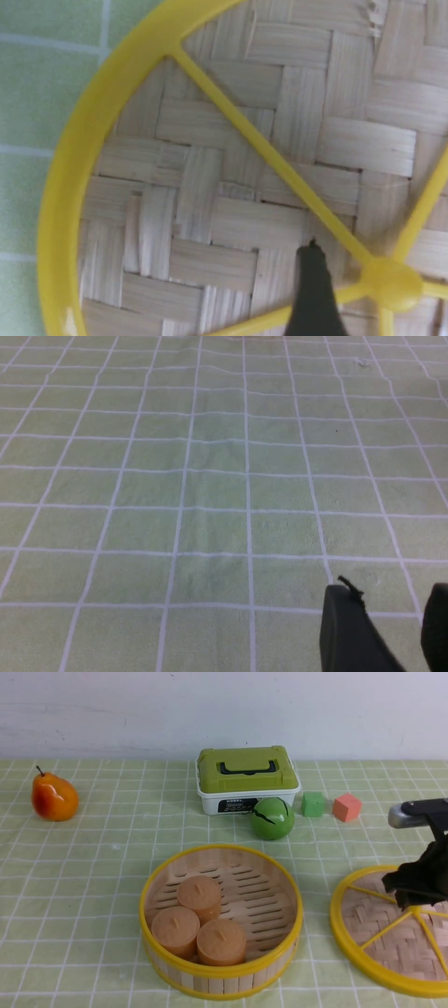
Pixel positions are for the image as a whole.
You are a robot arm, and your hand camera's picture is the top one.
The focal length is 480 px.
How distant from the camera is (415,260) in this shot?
162 mm

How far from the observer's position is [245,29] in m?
0.169

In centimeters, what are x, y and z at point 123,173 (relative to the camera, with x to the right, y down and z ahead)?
(-3.5, 0.2, 16.8)

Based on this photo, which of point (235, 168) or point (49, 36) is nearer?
point (235, 168)

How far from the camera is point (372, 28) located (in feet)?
0.553

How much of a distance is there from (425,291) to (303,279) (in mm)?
83

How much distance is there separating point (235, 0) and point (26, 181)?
10.7 centimetres

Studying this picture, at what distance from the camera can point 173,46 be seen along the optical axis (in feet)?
0.553

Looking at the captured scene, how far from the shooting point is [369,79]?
0.167 metres

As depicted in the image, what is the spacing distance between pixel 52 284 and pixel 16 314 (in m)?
0.035

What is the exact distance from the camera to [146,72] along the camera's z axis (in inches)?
6.65

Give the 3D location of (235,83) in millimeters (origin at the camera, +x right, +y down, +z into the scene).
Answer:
(4, -29, 167)

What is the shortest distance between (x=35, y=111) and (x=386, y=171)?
0.438ft

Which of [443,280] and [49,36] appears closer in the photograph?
[443,280]

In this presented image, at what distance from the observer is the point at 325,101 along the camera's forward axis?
167 millimetres

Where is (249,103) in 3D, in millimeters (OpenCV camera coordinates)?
(9, -22, 167)

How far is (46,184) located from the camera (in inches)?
6.77

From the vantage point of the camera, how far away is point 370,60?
0.168m

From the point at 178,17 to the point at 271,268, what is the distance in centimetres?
9.4

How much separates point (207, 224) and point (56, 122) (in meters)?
0.075
